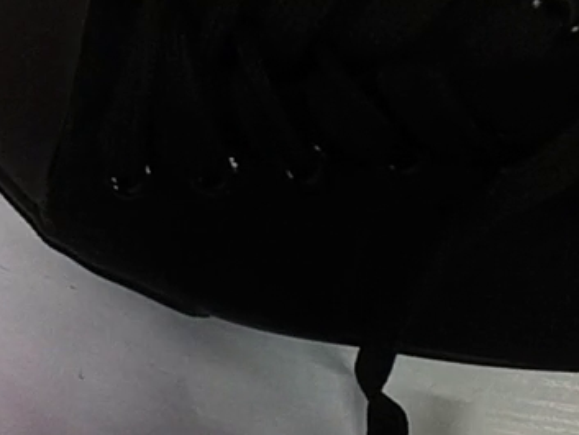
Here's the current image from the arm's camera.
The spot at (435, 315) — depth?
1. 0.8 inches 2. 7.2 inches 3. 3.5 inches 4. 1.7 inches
3.
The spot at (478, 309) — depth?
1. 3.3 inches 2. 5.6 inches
1.
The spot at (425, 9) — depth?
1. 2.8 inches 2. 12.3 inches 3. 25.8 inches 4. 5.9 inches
1.
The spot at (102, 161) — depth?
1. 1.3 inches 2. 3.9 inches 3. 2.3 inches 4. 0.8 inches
2.
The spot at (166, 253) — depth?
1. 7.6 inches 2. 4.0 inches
2.
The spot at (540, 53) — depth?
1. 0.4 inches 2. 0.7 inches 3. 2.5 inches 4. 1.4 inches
3.
